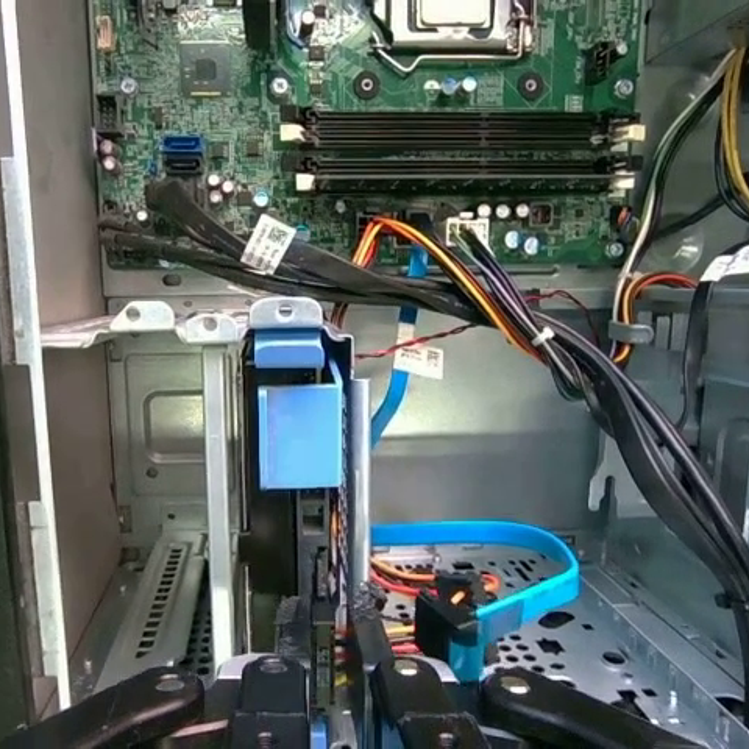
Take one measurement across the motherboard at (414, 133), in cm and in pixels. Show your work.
Real size: about 23.6 cm
Edge pixels: (95, 133), (643, 133)
Size in the image = 643 - 95 = 548 px
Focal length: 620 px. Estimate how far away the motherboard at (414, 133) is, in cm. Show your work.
Depth = focal length * real size / size in the image = 620 * 23.6 / 548 = 26.7 cm
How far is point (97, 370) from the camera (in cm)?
28.2
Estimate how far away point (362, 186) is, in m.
0.263
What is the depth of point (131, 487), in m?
0.309
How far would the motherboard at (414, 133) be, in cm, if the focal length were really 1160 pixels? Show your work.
Depth = focal length * real size / size in the image = 1160 * 23.6 / 548 = 50.0 cm
